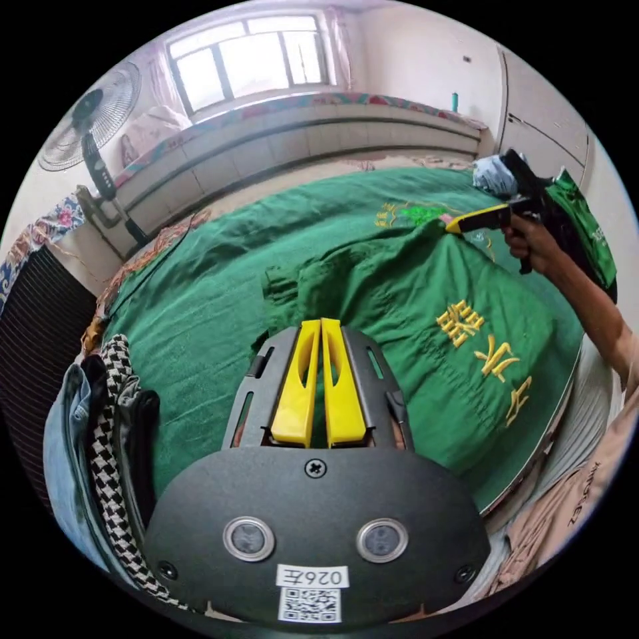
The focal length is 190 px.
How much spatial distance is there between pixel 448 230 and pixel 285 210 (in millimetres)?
445

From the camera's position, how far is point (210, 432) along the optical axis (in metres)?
0.244

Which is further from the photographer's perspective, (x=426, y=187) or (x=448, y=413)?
(x=426, y=187)

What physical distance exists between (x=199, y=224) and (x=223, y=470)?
83.5cm

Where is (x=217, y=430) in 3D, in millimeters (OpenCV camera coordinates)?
(-170, 169, 245)

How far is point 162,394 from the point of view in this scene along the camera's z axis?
0.925 feet

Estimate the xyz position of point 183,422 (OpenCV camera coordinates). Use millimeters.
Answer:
(-251, 174, 254)

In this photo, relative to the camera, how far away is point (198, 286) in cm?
41.2

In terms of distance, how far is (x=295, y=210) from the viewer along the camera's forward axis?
489mm

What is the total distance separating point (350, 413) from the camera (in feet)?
0.229

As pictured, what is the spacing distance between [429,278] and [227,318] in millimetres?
381

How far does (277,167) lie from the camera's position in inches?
43.55

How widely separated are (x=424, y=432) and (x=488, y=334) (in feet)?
0.598

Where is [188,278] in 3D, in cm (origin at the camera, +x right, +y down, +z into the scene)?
(-37.8, -13.3, 43.9)

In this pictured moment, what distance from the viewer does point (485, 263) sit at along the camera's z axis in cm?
28.6

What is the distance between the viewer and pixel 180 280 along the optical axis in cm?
43.8

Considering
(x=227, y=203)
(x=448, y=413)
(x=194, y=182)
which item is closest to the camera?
(x=448, y=413)

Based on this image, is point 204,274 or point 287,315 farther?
point 204,274

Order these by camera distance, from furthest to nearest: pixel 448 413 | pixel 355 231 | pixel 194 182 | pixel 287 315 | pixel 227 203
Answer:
pixel 194 182, pixel 227 203, pixel 355 231, pixel 287 315, pixel 448 413

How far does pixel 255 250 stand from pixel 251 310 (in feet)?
0.671

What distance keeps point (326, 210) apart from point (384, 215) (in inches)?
6.53

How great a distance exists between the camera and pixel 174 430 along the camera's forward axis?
9.69 inches

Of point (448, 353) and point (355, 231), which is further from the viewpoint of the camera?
point (355, 231)
